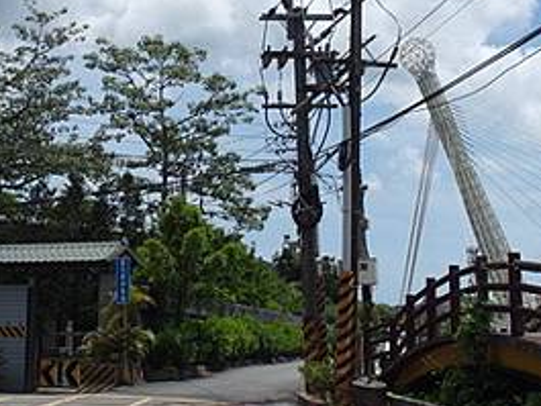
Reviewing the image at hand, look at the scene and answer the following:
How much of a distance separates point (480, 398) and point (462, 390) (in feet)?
1.37

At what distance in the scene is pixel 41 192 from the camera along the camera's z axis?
48534 millimetres

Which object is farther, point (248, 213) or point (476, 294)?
point (248, 213)

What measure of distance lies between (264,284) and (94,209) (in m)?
19.3

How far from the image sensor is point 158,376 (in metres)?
38.9

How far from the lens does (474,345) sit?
17587mm

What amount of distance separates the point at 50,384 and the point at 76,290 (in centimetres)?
737

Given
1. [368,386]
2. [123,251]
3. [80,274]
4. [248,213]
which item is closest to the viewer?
[368,386]

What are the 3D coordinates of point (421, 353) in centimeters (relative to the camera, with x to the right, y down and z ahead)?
(261, 261, 2087)

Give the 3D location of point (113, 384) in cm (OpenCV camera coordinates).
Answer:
(-475, 546, 3571)

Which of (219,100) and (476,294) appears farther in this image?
(219,100)

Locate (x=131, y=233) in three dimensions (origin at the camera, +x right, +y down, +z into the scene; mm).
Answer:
(-5931, 1305, 50099)

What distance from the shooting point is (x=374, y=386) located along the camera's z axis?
851 inches

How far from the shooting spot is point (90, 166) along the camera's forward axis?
46916 mm

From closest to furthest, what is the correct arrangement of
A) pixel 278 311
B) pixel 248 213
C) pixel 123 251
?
pixel 123 251 < pixel 248 213 < pixel 278 311

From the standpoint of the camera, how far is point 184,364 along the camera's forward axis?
1580 inches

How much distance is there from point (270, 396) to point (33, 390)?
25.7 ft

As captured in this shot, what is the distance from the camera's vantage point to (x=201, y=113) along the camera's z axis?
5201 cm

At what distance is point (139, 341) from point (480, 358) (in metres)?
20.1

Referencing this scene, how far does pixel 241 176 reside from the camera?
51.2m

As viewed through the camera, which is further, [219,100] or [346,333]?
[219,100]

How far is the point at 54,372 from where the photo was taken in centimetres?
3592

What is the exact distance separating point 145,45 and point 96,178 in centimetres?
710
